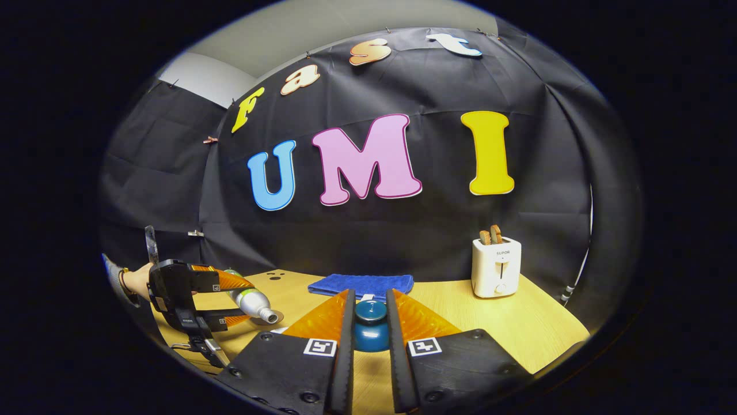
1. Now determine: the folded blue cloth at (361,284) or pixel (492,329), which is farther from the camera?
the folded blue cloth at (361,284)
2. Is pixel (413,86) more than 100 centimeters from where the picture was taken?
no
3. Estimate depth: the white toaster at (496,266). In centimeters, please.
35.4 centimeters
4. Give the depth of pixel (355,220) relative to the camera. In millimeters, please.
690 millimeters
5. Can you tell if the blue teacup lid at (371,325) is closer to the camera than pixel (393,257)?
yes
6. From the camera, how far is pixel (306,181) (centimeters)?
74.8 centimeters
